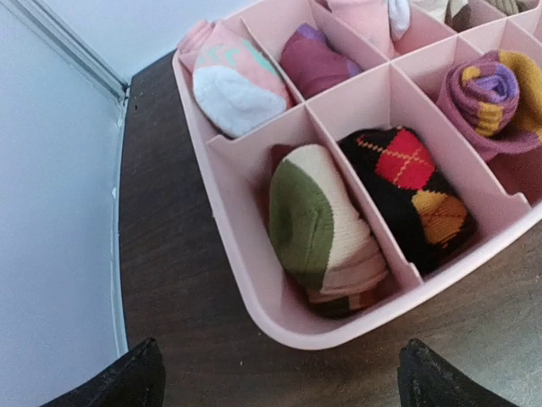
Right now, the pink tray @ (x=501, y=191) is 11.7 centimeters from the gripper tips.
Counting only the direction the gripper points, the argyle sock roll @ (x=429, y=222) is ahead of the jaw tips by 6.1 centimeters.
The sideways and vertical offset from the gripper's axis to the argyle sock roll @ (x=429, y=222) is 7.9 centimeters to the right and 2.5 centimeters up.
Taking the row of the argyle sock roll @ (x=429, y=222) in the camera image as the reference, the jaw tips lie below it.
